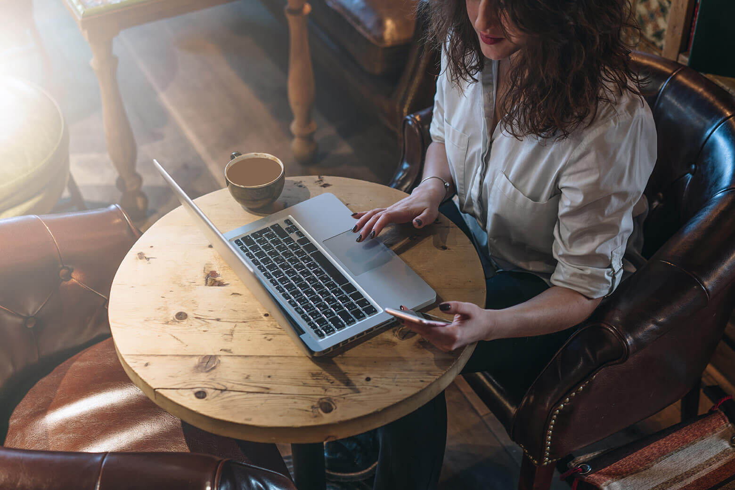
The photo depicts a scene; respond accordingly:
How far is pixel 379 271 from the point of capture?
3.52ft

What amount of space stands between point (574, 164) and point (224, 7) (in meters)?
3.13

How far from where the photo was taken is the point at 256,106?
112 inches

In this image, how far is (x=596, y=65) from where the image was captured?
3.20ft

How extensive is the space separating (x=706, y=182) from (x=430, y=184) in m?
0.57

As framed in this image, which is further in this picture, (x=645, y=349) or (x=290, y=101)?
(x=290, y=101)

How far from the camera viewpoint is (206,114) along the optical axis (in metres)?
2.83

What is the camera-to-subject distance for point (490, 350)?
116 cm

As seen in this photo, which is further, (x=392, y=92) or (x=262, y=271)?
(x=392, y=92)

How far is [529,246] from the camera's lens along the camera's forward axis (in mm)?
1218

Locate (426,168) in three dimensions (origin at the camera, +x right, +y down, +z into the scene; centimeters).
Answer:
(14, -19, 141)

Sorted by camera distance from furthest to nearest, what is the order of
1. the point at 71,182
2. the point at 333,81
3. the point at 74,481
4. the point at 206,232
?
the point at 333,81
the point at 71,182
the point at 206,232
the point at 74,481

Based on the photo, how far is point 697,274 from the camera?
1010 mm

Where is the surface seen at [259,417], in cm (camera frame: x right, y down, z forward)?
(-16, 26, 85)

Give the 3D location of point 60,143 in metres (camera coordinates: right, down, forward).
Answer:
(-0.96, -0.32, 1.78)

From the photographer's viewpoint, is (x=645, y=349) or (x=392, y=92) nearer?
(x=645, y=349)

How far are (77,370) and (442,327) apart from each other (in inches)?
30.6

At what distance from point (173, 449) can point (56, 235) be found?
20.6 inches

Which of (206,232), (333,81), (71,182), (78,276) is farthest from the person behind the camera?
(333,81)

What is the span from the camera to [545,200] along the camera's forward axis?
1.11m

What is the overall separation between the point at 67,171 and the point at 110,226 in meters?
0.75

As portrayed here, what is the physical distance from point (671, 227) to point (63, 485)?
4.22 ft

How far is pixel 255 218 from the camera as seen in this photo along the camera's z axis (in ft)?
3.97
